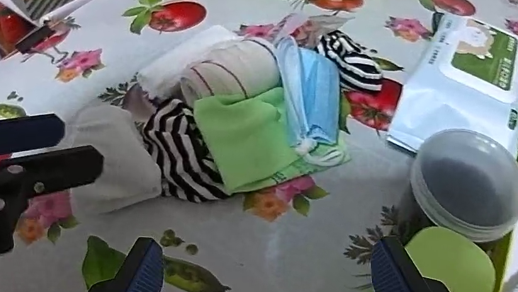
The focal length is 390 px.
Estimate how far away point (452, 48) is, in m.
0.258
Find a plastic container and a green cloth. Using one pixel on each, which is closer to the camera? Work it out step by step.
Plastic container: at (466, 185), depth ≈ 19.2 cm
Green cloth: at (242, 130), depth ≈ 25.7 cm
Depths: 19.2 < 25.7
Answer: plastic container
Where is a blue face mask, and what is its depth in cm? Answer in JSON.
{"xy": [309, 76], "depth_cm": 28.3}
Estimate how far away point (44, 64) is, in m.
0.363
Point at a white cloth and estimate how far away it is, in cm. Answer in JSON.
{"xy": [158, 79], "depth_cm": 30.3}
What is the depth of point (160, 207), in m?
0.247
